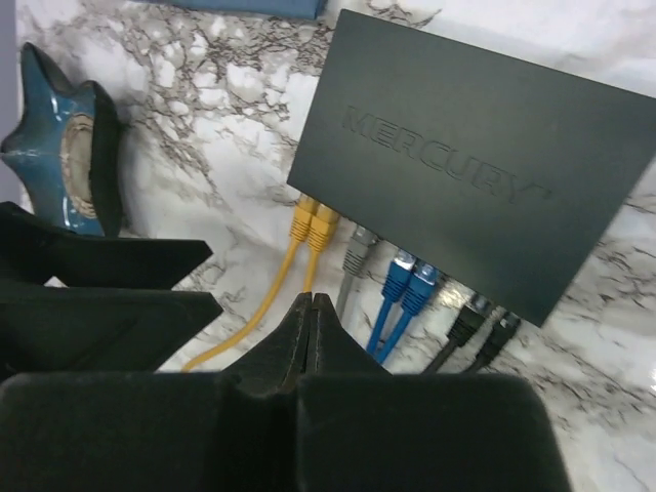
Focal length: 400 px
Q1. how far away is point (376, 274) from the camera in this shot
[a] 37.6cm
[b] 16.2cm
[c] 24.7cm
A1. [c]

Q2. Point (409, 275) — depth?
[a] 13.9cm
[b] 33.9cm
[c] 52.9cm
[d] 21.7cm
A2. [d]

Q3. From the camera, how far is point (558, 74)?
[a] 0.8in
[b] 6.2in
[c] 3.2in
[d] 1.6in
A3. [b]

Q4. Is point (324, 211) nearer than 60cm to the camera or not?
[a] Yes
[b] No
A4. [a]

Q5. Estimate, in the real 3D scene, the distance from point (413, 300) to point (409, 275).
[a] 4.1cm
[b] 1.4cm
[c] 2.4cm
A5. [b]

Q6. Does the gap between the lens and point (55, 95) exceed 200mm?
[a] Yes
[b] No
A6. [a]

